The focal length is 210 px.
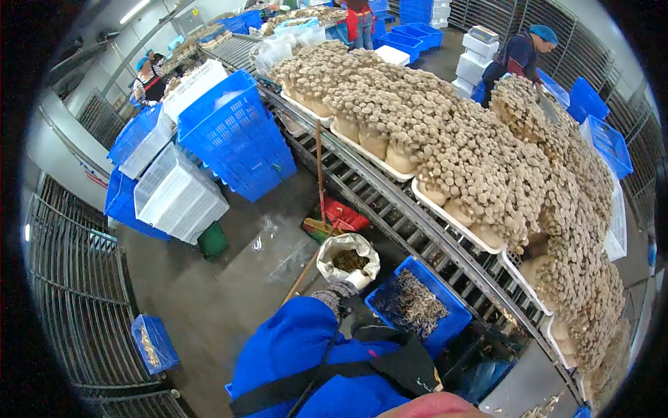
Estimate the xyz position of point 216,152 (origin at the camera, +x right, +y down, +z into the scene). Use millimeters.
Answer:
(-853, -371, 1178)

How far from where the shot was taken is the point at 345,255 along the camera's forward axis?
137.8cm

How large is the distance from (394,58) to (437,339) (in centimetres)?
216.9

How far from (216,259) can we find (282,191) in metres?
0.846

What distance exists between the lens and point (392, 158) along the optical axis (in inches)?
30.52

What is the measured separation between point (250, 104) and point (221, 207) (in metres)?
1.040

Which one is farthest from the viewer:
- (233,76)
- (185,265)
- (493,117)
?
(185,265)

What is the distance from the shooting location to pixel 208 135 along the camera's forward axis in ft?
3.455

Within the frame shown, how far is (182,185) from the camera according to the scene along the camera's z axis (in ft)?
4.015

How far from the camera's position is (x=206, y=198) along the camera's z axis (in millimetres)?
1543

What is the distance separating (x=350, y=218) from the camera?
146.4 cm

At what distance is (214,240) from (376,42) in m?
2.857

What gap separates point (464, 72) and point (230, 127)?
2.337 meters

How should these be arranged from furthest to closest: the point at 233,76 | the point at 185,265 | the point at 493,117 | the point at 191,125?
the point at 185,265 → the point at 233,76 → the point at 191,125 → the point at 493,117

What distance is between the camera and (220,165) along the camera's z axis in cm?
128.8

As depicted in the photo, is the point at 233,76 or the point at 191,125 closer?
the point at 191,125

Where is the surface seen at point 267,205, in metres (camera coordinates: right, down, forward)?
(-0.661, -0.027, 1.722)

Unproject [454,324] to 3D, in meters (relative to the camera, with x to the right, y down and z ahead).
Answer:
(0.693, 0.745, 1.090)

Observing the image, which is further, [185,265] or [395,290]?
[185,265]

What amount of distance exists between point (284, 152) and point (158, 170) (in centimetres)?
120.5

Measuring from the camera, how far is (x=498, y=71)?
1.025 metres

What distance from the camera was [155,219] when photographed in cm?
111.2
